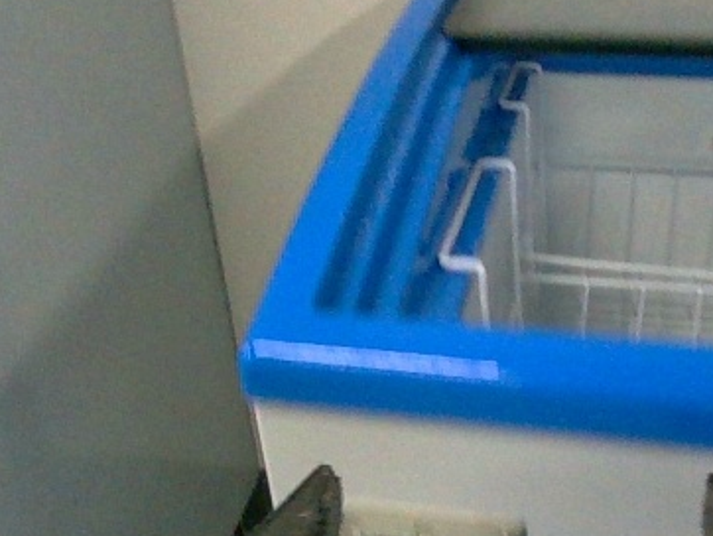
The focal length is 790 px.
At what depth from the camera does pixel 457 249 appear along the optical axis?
0.397 m

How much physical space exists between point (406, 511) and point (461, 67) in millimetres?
286

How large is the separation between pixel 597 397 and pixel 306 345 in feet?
0.333

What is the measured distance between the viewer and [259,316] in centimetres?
29.3

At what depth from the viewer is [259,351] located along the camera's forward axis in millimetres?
281

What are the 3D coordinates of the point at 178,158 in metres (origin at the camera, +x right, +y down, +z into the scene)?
(-0.186, -0.114, 0.875)

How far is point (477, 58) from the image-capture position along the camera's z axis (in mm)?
498

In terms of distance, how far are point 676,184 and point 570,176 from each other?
10.0cm

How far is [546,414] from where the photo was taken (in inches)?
9.87

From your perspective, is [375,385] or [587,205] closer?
[375,385]

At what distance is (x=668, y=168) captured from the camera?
2.353ft

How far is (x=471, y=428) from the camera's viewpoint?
26.7cm

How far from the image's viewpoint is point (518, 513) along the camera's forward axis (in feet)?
0.914

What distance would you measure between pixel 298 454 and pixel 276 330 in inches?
1.95

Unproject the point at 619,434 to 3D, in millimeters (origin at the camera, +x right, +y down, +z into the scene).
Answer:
(85, 54, 245)

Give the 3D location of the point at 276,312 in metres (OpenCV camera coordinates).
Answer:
(-0.028, 0.017, 0.292)

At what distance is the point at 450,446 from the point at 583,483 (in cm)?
4.9

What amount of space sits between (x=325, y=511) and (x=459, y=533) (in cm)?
22.1

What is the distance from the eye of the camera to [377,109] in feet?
1.305
